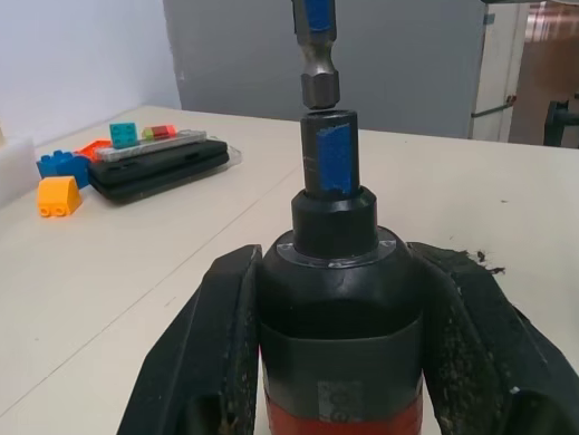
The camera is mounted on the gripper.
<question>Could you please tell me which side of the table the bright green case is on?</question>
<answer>Left side, but the case is black.</answer>
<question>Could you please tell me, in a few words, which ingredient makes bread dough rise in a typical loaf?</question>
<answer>Yeast</answer>
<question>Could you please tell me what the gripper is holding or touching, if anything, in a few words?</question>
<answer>A black and red tool with a metal bit</answer>
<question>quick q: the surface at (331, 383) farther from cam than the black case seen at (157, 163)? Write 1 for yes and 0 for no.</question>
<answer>0</answer>
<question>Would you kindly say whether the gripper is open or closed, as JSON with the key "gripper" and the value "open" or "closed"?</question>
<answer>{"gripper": "closed"}</answer>
